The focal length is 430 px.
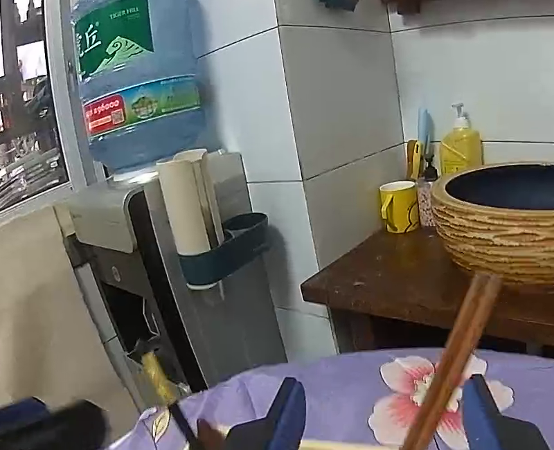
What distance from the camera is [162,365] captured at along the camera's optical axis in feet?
3.073

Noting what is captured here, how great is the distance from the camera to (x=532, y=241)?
50.0cm

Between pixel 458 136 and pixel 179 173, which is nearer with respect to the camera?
pixel 179 173

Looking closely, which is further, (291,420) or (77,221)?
(77,221)

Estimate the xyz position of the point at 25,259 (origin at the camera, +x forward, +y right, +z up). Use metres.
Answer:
(0.868, -0.596, -0.056)

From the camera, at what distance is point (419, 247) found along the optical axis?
0.837 metres

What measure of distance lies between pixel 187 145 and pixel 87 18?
0.349 metres

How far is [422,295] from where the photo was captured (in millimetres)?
649

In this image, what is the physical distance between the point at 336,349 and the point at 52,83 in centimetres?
93.7

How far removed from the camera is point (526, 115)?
0.815 meters

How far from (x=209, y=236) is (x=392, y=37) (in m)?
0.681

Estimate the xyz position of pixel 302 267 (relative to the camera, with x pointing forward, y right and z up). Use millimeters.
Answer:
(880, 52, -88)

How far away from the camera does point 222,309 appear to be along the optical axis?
2.881 feet

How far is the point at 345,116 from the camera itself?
34.52 inches

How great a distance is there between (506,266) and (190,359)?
2.034 ft

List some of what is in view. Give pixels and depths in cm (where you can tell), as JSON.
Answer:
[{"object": "dark wooden counter", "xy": [387, 280], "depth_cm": 72.9}, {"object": "water dispenser", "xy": [239, 317]}, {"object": "woven basin", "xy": [536, 225], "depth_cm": 49.0}]

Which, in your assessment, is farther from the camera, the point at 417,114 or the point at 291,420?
the point at 417,114

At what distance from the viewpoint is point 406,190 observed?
0.916 m
